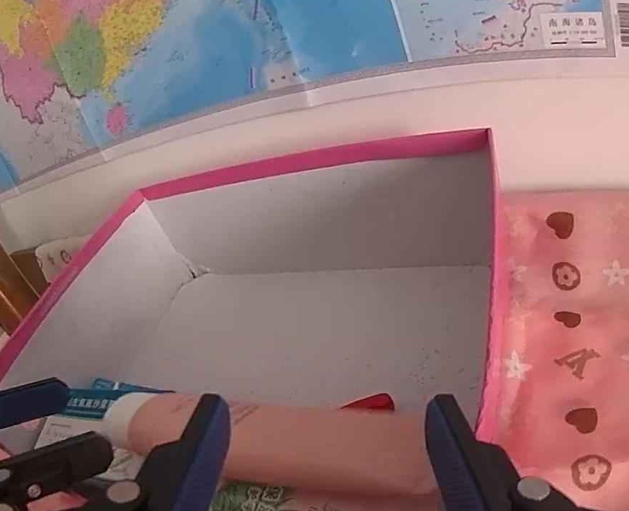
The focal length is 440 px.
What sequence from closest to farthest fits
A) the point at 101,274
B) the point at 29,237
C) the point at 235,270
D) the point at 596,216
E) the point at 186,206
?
the point at 596,216 < the point at 101,274 < the point at 186,206 < the point at 235,270 < the point at 29,237

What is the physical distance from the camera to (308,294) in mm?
342

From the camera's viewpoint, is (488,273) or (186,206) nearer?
(488,273)

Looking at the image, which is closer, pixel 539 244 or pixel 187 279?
pixel 539 244

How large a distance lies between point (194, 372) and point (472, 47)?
0.30m

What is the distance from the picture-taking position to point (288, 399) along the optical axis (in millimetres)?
268

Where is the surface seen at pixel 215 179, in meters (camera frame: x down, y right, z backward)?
(-0.058, -0.075, -0.329)

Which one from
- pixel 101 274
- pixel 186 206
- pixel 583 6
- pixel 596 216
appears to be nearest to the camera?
pixel 583 6

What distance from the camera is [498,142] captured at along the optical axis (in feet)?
0.89

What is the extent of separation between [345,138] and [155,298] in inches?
8.47

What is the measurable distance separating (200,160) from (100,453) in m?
0.28

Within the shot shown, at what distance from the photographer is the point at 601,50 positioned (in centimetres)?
20.3

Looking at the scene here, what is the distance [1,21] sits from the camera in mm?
347

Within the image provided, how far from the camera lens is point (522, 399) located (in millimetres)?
218

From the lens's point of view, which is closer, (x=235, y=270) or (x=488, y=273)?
(x=488, y=273)

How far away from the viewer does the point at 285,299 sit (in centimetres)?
34.6

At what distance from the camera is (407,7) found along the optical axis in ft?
0.78

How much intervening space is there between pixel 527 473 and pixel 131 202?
0.35 m

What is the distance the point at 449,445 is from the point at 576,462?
0.13 meters

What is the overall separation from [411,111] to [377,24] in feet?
0.21

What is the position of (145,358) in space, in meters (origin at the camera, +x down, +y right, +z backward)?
(0.084, -0.143, -0.347)

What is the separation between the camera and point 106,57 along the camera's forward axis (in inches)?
13.35

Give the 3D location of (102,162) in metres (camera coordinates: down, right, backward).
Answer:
(-0.102, -0.224, -0.426)
